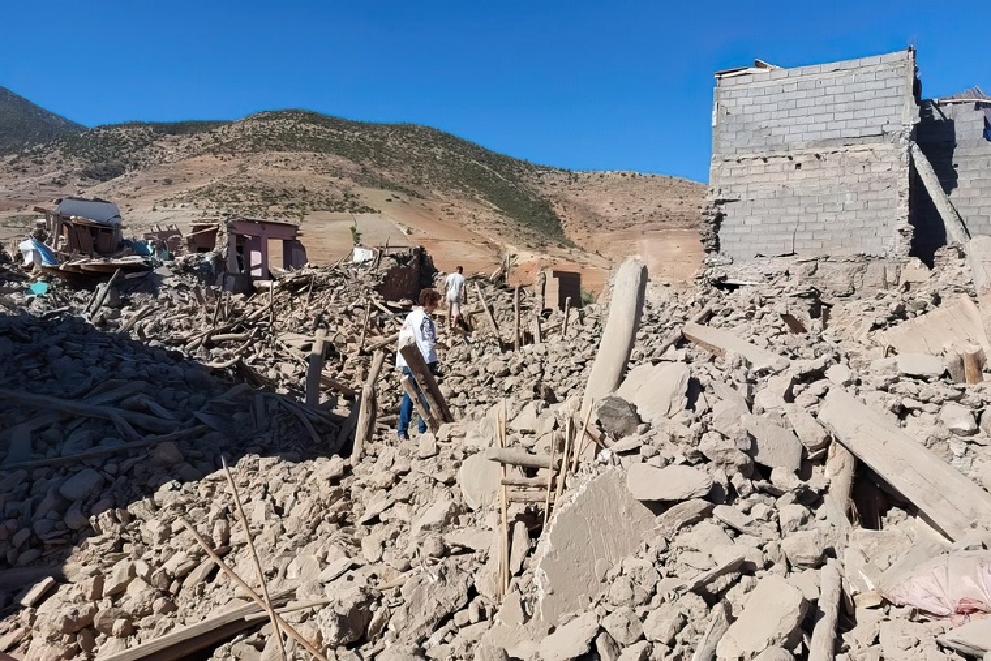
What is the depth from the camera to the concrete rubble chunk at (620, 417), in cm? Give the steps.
Opposite edges: (617, 395), (617, 439)
Real span parallel to the image plane: about 27.9 cm
Span in pixels = 439 - 395 = 44 px
Focal length: about 700 px
Depth = focal length * real span / span in pixels = 700 * 27.9 / 44 = 443.9 cm
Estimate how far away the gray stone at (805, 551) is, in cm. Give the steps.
Opposite edges: (781, 548), (825, 548)
Real span parallel to the image plane: about 21.8 cm
Span in pixels = 825 - 781 = 44 px
Depth = focal length * real span / span in pixels = 700 * 21.8 / 44 = 346.8 cm
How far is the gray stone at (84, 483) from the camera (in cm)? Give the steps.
Opposite edges: (63, 498), (99, 473)
Real span parallel to the image plane: about 37.5 cm
Span in pixels = sqrt((99 - 63)^2 + (498 - 473)^2) = 44 px
Depth = focal length * real span / span in pixels = 700 * 37.5 / 44 = 596.6 cm
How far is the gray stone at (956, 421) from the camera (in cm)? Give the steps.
Opposite edges: (939, 418), (975, 418)
Real span parallel to the image plane: about 22.8 cm
Span in pixels = 975 - 939 = 36 px
Depth = focal length * real span / span in pixels = 700 * 22.8 / 36 = 443.3 cm
